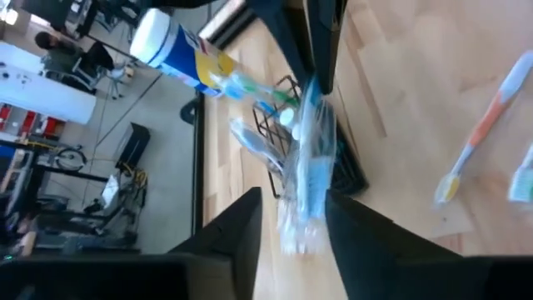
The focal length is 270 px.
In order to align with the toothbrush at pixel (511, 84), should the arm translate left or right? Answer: right
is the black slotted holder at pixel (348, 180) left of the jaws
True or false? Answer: false
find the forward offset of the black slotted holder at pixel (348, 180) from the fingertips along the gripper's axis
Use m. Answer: roughly 0.227 m
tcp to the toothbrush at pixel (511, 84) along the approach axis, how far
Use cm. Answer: roughly 18.9 cm
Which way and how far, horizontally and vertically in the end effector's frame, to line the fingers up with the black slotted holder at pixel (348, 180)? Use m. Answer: 0.094 m to the right and 0.101 m down
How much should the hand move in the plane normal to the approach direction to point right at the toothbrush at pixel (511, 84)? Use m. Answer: 0.241 m to the right and 0.027 m up
